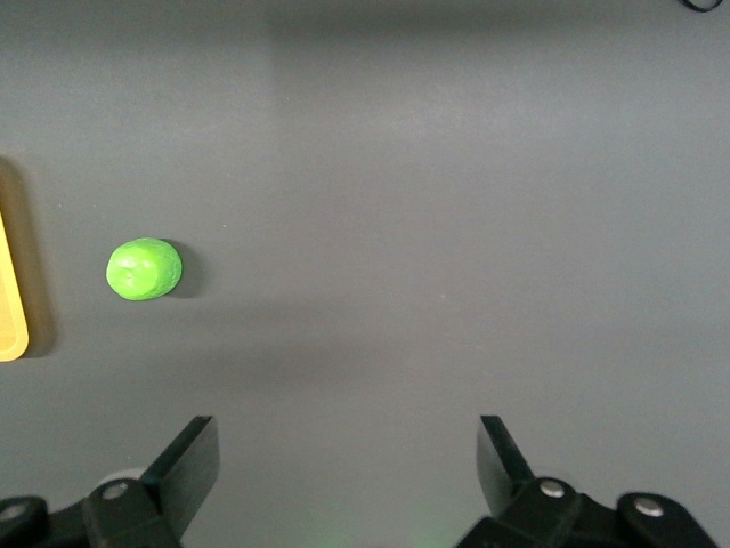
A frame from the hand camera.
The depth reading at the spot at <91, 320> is 0.583 m.
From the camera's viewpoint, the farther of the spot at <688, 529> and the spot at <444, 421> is the spot at <444, 421>.
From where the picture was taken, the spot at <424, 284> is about 0.571 m away.
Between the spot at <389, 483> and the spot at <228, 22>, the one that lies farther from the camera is the spot at <389, 483>.
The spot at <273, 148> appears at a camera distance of 0.535 m.
